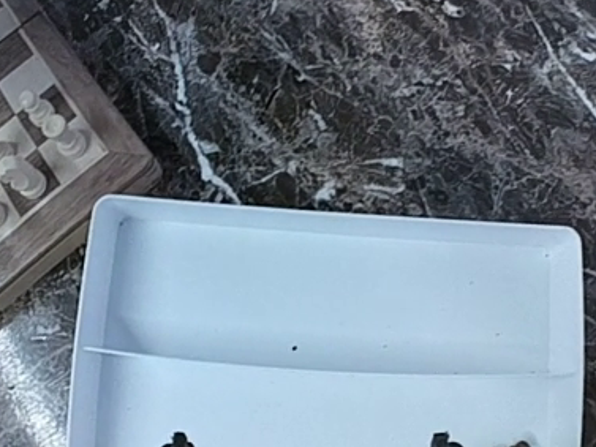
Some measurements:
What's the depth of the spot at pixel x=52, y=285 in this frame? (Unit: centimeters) 29.7cm
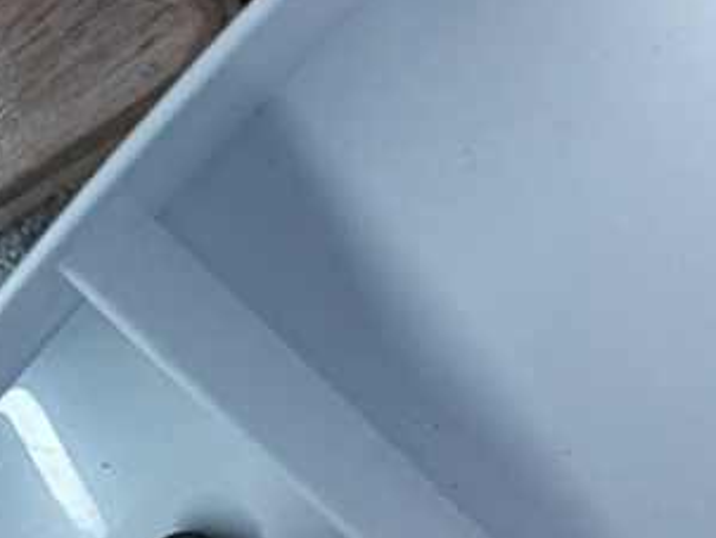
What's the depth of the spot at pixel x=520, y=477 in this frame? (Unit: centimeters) 11.2cm
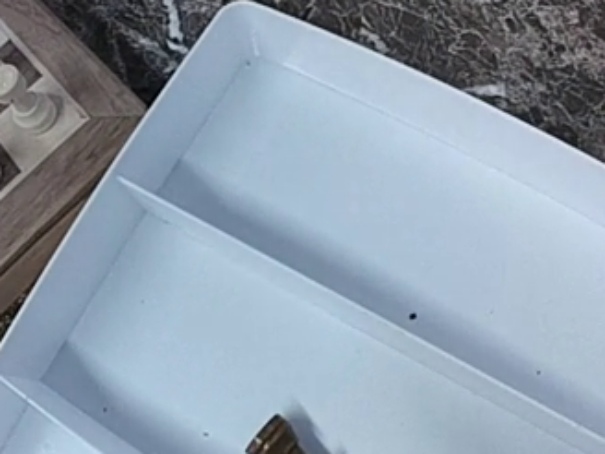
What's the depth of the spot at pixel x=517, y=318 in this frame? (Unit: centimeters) 21.5cm
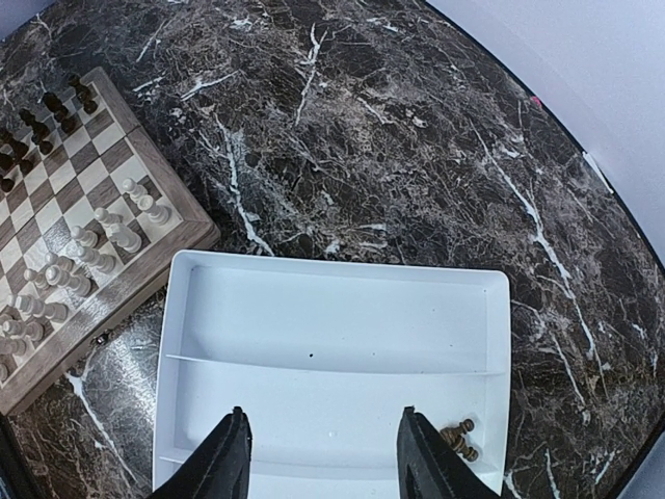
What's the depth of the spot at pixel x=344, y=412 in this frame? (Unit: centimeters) 25.9cm
